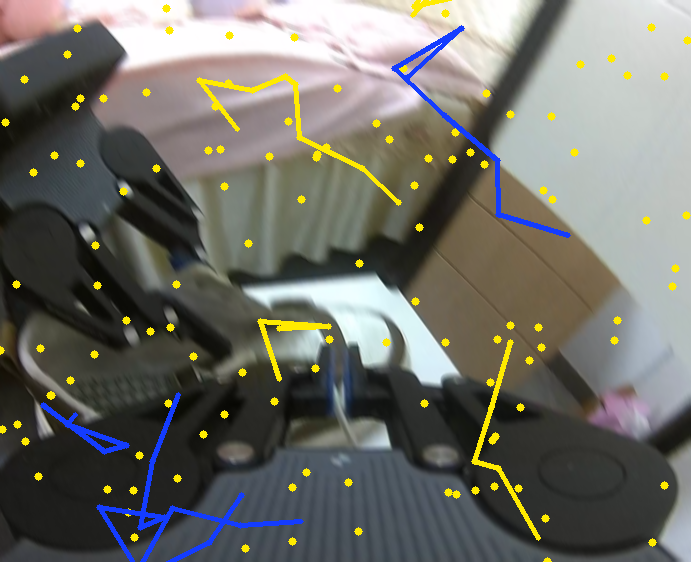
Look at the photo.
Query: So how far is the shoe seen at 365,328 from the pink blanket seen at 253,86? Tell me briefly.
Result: roughly 380 mm
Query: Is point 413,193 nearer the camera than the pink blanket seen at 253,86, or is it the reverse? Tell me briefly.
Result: the pink blanket seen at 253,86
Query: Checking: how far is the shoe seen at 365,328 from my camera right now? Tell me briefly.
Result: I'd say 256 mm.
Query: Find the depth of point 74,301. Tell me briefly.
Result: Approximately 121 mm.
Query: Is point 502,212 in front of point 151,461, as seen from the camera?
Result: no
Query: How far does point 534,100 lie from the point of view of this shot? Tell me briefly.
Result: Somewhere near 243 mm.
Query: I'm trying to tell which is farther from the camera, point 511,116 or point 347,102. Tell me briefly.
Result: I think point 347,102.
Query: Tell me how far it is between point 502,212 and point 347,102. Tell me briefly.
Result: They're about 335 mm apart.
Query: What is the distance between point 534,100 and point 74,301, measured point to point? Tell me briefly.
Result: roughly 354 mm
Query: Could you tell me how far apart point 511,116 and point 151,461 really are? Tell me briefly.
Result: Estimated: 335 mm.
